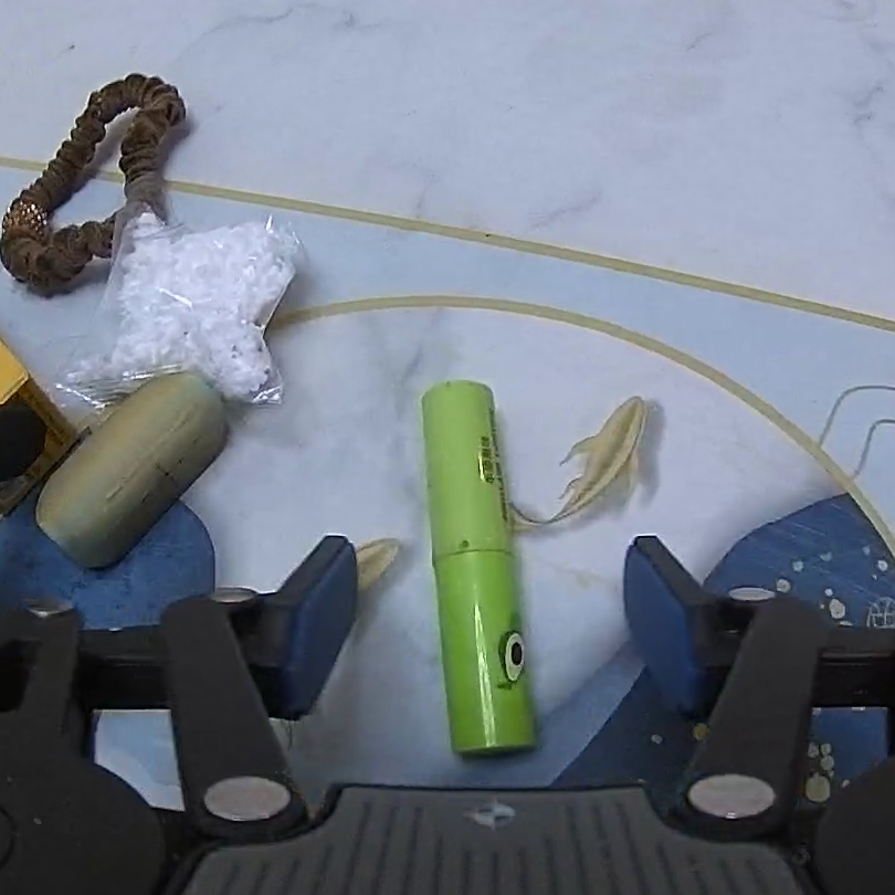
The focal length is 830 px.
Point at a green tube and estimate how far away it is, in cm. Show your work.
Position in the image: (464, 481)
Endpoints: (434, 572), (512, 563)
Span in pixels = sqrt((512 - 434)**2 + (572 - 563)**2) = 79 px
Physical span ~ 1.6 cm
Distance = focal length * physical span / span in pixels = 830 * 1.6 / 79 = 16.8 cm
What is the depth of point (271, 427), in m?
0.20
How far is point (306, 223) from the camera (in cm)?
23.1
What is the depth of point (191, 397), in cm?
18.0
